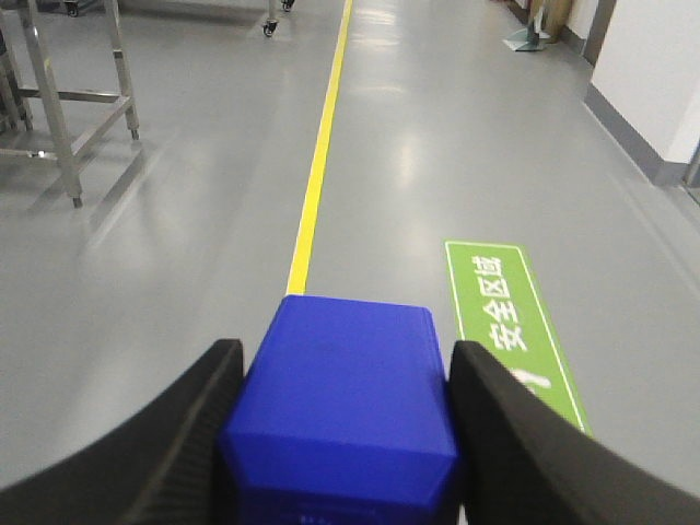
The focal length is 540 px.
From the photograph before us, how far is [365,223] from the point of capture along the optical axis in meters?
1.977

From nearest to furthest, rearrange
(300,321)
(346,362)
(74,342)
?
(346,362), (300,321), (74,342)

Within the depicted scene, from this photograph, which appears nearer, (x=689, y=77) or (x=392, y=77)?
(x=689, y=77)

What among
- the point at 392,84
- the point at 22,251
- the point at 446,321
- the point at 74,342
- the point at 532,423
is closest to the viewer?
the point at 532,423

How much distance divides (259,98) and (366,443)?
2903 millimetres

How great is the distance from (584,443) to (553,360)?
1538 mm

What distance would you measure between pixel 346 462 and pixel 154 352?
1439 mm

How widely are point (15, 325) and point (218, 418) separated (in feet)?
5.344

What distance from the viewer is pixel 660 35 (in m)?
2.429

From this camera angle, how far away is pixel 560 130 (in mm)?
2790

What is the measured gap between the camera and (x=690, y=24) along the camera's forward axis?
222.5cm

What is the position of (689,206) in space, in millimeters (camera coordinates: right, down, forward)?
(1400, -157, 2249)

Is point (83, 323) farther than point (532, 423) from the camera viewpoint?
Yes

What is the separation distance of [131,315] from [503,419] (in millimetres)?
1579

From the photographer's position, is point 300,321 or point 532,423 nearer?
point 532,423

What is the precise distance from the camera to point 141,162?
2.220 metres

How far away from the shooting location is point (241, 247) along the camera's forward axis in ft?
5.937

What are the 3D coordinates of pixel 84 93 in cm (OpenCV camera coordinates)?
(-110.5, -63.1, 228.3)

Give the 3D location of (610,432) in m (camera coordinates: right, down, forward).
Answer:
(0.633, 0.457, 1.322)

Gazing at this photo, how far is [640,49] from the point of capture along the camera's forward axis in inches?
101.36

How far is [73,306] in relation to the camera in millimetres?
1533

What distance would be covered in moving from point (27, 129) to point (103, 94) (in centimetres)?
39.5

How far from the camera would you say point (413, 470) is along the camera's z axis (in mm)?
93
